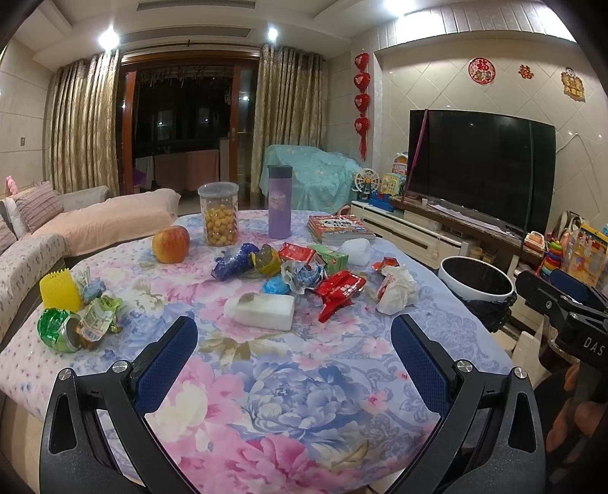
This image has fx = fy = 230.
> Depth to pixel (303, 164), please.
7.5 ft.
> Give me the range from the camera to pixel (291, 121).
8.6 ft.
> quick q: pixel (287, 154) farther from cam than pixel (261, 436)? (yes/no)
Yes.
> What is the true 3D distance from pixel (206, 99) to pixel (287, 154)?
5.9 ft.
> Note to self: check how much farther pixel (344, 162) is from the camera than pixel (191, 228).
4.9 ft.
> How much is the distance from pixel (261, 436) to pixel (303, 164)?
7.7 ft.
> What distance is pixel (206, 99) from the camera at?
9.4 ft.
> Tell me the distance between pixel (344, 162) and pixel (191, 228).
6.2 ft.
